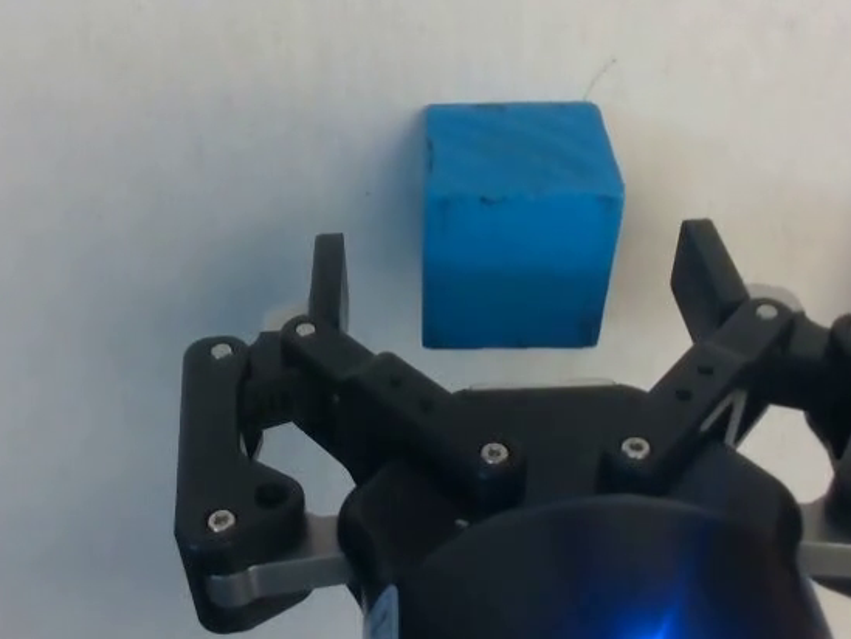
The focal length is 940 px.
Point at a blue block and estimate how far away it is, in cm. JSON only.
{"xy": [524, 182], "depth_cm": 23.5}
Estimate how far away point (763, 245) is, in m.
0.297
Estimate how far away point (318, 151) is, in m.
0.279
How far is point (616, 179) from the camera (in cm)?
23.4
